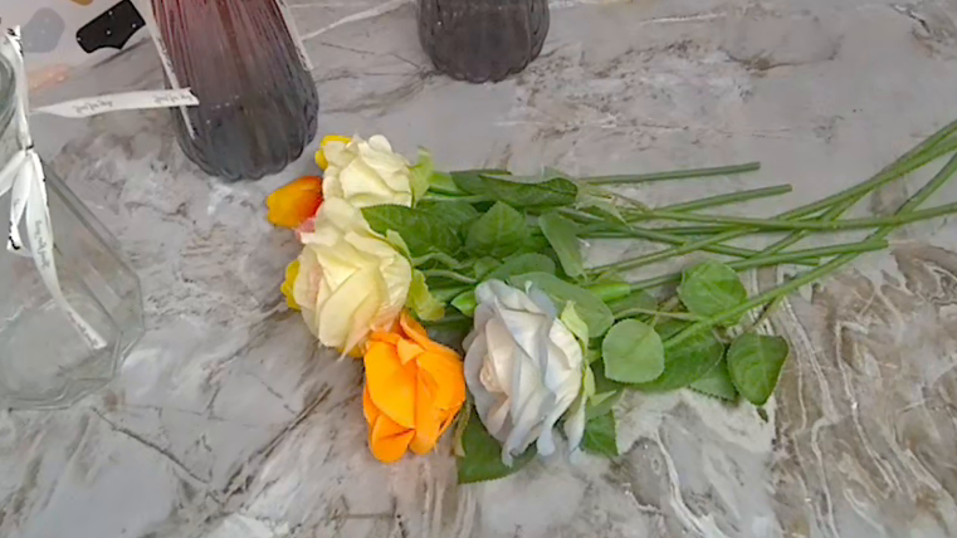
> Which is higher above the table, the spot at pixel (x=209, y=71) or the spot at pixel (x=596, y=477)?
the spot at pixel (x=209, y=71)
